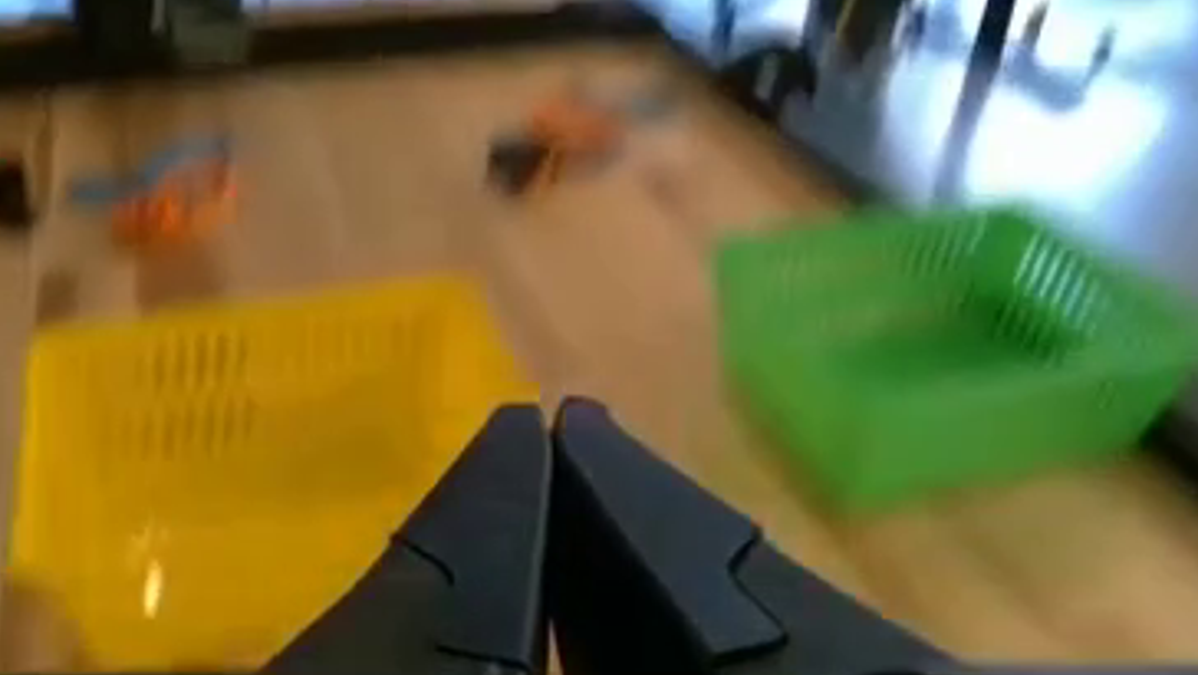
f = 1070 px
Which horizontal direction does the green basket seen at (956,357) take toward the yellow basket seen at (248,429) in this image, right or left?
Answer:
Left.
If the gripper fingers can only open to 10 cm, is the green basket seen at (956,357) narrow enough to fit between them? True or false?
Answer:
False.
